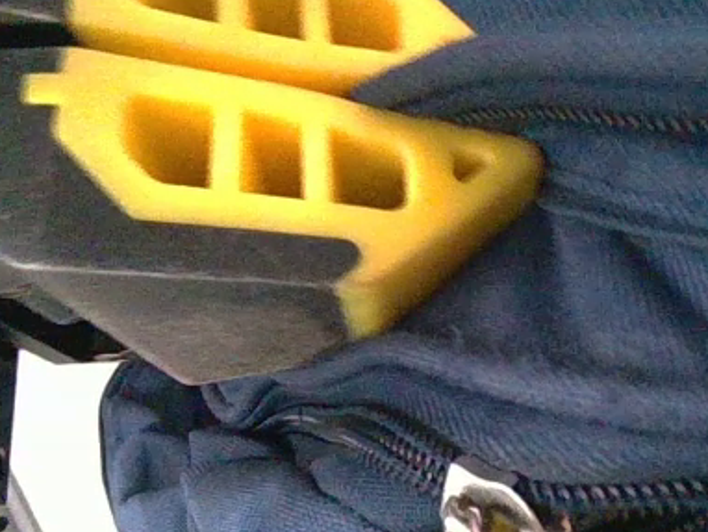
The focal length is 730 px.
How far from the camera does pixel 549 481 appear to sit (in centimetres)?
7.6

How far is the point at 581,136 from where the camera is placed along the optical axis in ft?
0.293

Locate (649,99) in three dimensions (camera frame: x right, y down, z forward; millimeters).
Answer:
(33, -19, 79)

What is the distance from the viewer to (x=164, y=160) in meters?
0.090

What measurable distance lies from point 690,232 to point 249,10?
6.2cm

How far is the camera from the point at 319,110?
0.091m

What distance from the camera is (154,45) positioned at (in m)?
0.090

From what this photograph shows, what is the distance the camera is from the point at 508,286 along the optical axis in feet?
0.297

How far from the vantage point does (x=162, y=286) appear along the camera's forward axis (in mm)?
80

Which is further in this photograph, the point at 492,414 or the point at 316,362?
the point at 316,362

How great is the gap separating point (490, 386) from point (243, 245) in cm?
3.2

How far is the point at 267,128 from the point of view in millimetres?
90

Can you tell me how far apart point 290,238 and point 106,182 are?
0.064 feet

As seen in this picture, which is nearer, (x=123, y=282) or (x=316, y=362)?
(x=123, y=282)

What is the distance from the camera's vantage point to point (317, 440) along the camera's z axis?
11.0 centimetres

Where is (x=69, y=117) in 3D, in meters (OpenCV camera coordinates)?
(-0.030, -0.015, 0.082)

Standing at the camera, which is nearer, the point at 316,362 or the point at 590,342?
the point at 590,342

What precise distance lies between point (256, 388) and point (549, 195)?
0.055m

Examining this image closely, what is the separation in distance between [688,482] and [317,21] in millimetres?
72

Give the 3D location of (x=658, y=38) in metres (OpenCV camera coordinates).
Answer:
(0.033, -0.025, 0.077)

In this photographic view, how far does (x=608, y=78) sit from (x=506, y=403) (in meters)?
0.039
